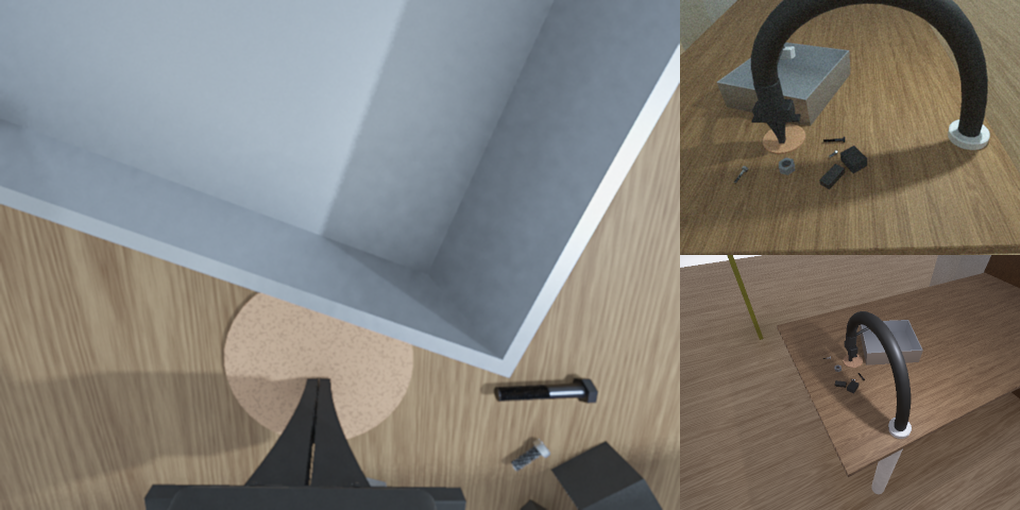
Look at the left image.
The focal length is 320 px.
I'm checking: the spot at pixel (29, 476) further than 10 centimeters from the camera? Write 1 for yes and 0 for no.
1

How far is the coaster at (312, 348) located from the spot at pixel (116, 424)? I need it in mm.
Approximately 130 millimeters.

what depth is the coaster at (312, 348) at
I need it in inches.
Approximately 6.9 inches.

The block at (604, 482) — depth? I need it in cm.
Approximately 18.0 centimeters.

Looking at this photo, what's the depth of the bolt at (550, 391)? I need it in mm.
Approximately 177 millimeters.

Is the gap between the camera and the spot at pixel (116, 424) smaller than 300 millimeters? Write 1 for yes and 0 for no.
1

